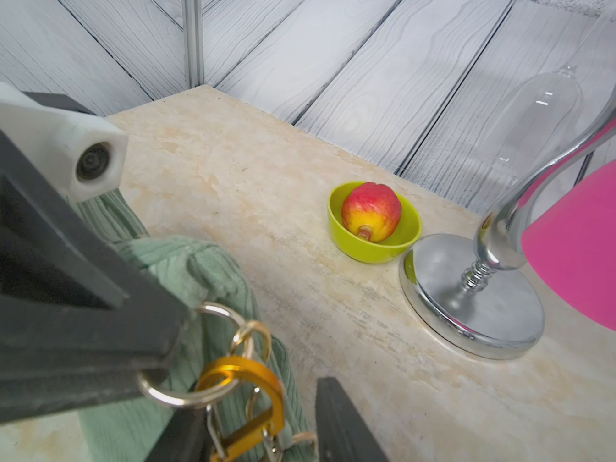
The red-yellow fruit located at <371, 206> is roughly 0.063 meters across.
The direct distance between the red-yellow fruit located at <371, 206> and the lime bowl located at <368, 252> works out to 0.047 meters.
